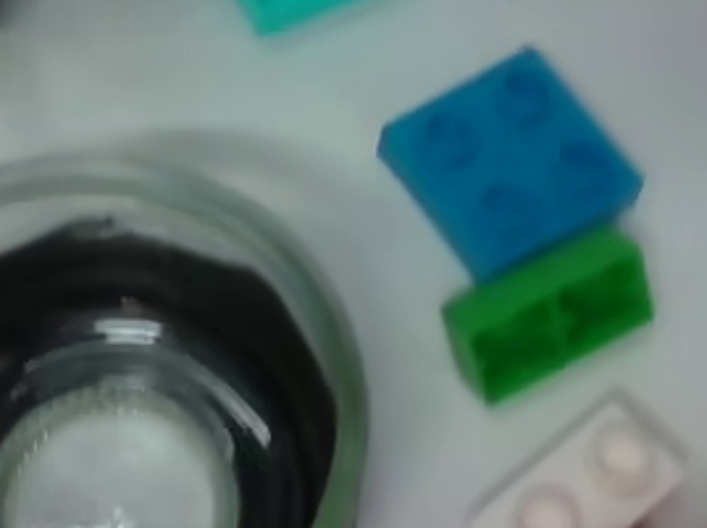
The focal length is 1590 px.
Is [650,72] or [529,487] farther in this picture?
[650,72]

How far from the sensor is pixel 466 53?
27.8 cm

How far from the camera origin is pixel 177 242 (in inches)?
9.38

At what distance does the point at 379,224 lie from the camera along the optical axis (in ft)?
0.863

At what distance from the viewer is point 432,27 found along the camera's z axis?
0.282 m

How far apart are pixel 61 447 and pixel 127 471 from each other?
11mm

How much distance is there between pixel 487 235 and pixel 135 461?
0.066m

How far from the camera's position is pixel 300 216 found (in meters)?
0.261

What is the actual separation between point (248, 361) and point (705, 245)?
0.079m

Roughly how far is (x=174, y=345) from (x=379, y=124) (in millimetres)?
56

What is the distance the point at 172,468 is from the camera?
23.9 centimetres

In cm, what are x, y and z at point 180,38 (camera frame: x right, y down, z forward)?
(-3.0, -4.0, 27.6)

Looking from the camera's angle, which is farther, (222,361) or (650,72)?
(650,72)

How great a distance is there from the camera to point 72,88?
27.1cm

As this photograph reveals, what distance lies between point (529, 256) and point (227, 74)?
0.201 ft

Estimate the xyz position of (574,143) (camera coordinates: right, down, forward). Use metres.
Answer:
(0.036, -0.020, 0.262)

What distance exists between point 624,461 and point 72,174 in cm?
9.3

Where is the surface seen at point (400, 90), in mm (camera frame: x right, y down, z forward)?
(8, -30, 274)

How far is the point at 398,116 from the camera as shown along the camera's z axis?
0.271m

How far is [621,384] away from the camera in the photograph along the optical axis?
25.4cm
